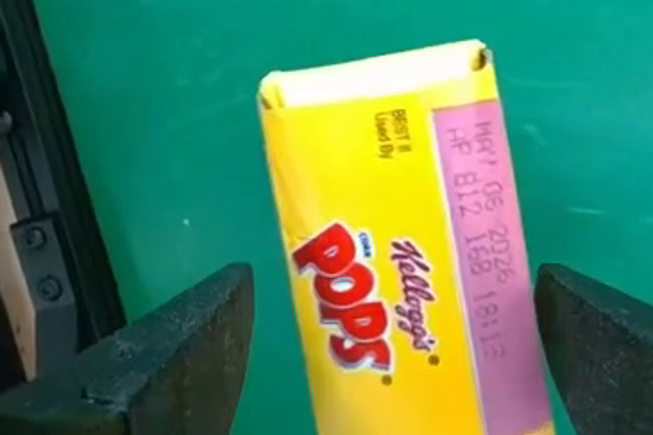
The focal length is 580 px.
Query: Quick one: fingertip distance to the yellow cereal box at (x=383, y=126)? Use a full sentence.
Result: The straight-line distance between the gripper tips and the yellow cereal box at (x=383, y=126) is 3 centimetres.
